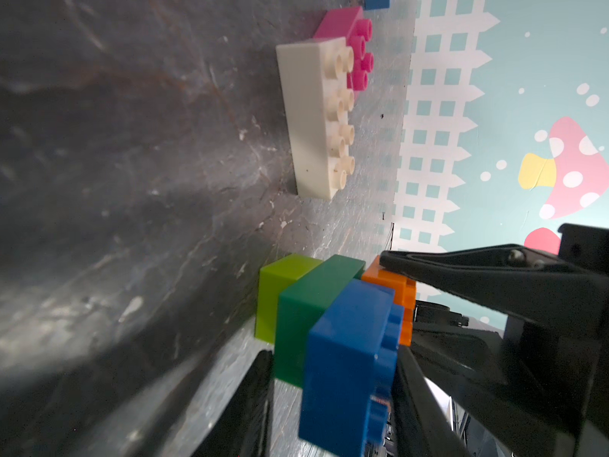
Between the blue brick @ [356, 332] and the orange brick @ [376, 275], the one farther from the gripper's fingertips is the orange brick.
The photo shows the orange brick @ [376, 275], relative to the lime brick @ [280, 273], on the right.
